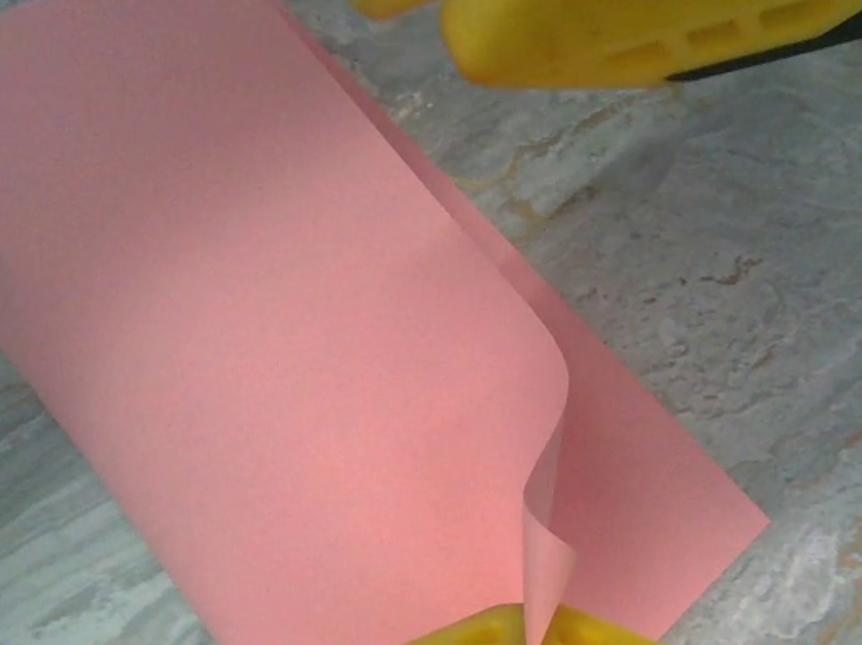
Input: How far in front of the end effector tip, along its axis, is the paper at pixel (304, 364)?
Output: 2.4 in
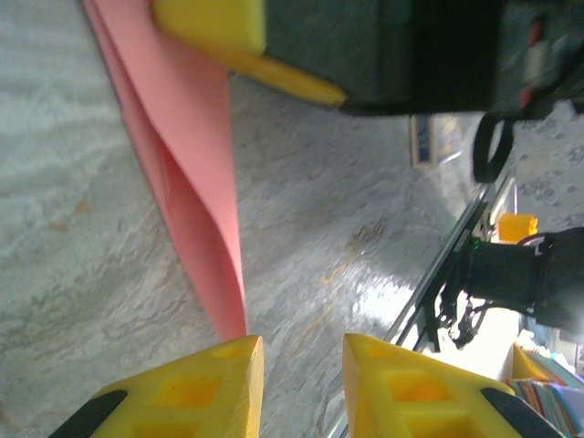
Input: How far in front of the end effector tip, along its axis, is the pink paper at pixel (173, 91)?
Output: 2.2 in
